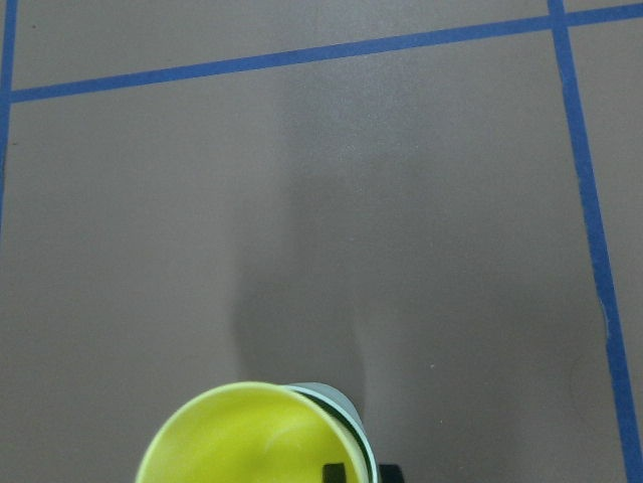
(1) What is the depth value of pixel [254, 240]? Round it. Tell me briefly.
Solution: 31 centimeters from the camera.
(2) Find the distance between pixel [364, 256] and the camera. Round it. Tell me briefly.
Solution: Close to 30 centimeters.
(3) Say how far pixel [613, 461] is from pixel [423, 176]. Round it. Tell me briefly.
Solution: About 20 centimeters.
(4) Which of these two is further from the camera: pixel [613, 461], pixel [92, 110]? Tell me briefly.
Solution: Probably pixel [92, 110].
